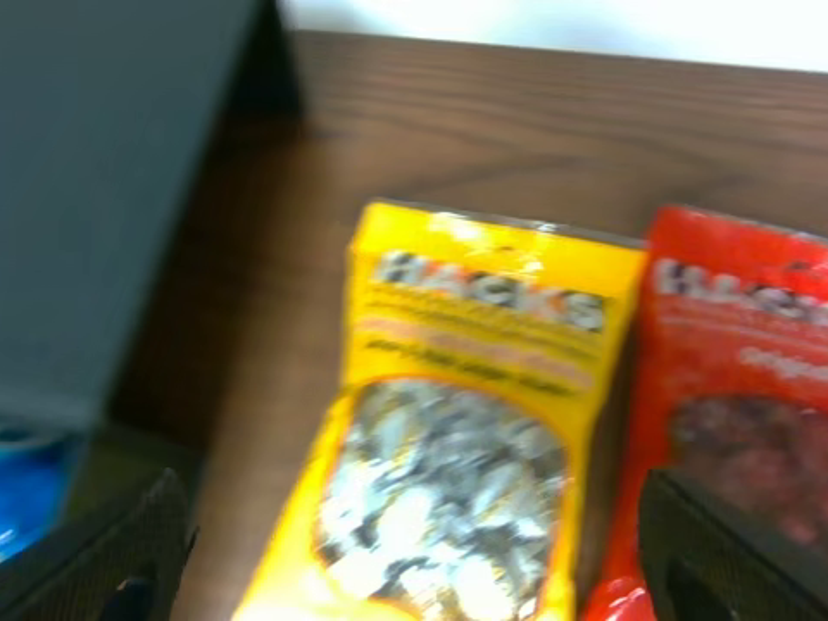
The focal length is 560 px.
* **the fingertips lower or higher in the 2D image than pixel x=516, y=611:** Higher.
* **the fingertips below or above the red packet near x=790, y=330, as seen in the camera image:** Below.
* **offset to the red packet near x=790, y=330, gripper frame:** 0.14 metres right, 0.02 metres down, 0.11 metres forward.
